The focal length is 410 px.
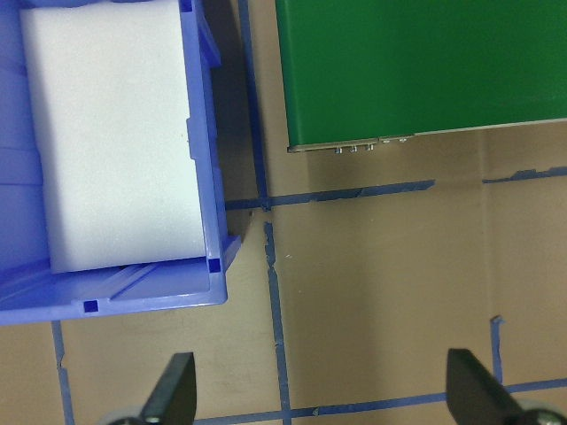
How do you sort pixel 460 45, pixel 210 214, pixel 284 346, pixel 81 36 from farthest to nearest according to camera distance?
1. pixel 284 346
2. pixel 81 36
3. pixel 460 45
4. pixel 210 214

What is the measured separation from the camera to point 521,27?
354mm

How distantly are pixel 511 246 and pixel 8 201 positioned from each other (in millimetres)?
491

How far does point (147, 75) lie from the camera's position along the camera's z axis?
1.291 ft

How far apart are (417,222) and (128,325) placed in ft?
1.087

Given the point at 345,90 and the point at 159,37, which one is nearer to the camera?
the point at 345,90

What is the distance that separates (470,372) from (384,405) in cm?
37.2

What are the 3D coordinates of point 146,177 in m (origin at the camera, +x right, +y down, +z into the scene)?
(-0.137, -0.035, 0.400)

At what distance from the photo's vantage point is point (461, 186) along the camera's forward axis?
0.435m

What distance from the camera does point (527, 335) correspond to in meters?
0.447

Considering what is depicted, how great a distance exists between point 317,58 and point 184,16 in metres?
0.120

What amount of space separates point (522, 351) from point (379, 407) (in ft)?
0.551

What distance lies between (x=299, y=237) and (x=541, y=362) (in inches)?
11.84

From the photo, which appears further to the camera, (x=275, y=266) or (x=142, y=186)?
(x=275, y=266)

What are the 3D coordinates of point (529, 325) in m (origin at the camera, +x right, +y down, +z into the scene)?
(0.264, 0.123, 0.446)

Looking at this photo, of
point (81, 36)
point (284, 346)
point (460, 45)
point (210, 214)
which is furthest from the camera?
point (284, 346)

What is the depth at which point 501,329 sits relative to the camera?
0.446m

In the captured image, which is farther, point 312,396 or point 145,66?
point 312,396

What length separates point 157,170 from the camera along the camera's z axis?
399 millimetres

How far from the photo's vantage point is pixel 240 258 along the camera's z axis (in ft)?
1.442

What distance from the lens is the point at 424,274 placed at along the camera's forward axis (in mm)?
442

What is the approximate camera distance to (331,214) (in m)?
0.436

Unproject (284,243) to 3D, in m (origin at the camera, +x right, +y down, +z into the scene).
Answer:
(-0.003, 0.032, 0.439)
